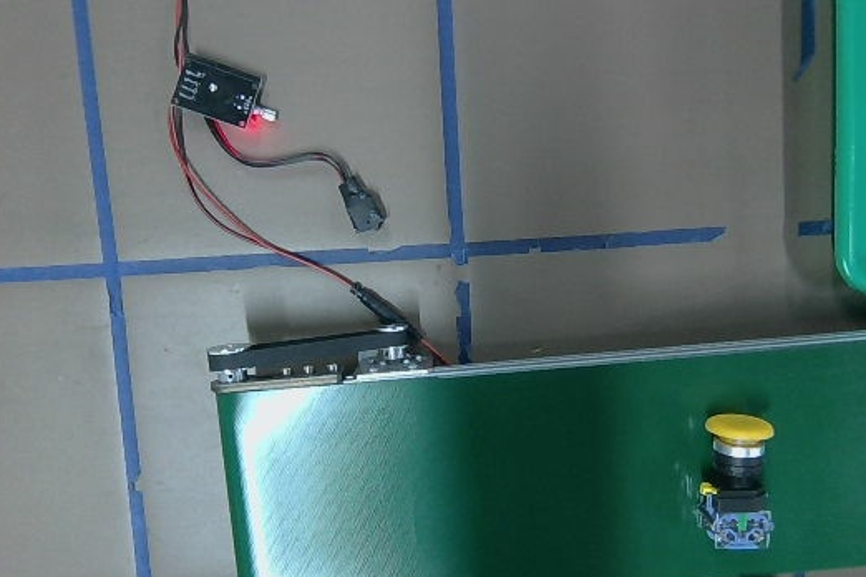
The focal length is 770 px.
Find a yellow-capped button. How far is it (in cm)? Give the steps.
Location: (734, 426)
Opposite edges: (705, 427), (773, 427)
Size in the image = 773 - 705 = 68 px
True size ≈ 4.1 cm
Distance from the camera = focal length * true size / size in the image = 770 * 4.1 / 68 = 46.4 cm
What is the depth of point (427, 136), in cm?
52.2
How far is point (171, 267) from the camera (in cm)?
53.0
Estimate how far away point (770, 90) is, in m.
0.523
